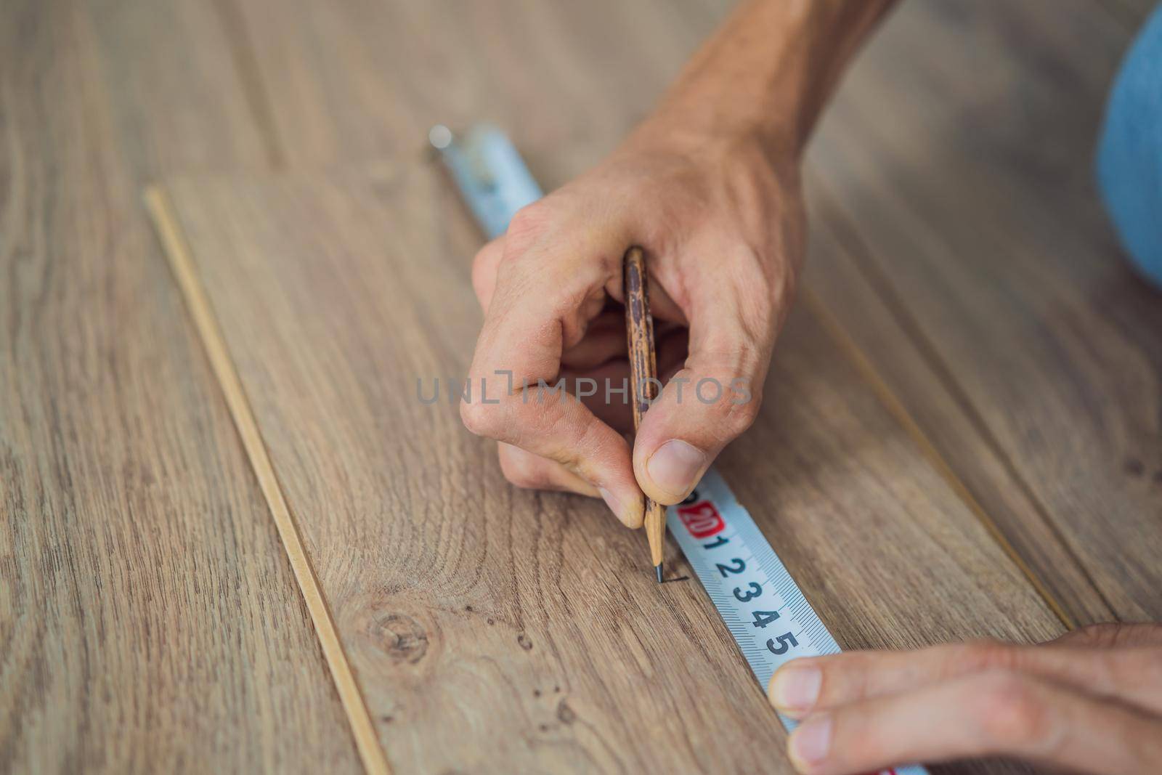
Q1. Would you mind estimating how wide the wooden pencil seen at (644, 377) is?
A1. 0.7cm

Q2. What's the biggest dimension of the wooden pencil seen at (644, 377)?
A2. 9.7cm

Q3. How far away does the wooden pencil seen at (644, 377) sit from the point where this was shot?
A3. 37.3cm

